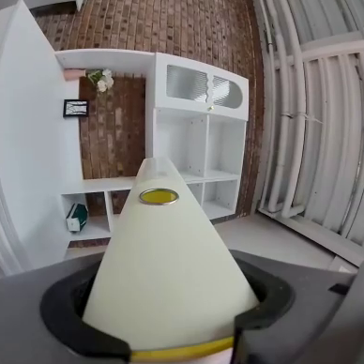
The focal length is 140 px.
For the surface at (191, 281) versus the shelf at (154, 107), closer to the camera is the surface at (191, 281).
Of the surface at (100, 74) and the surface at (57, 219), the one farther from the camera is the surface at (100, 74).
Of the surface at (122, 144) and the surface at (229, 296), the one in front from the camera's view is the surface at (229, 296).
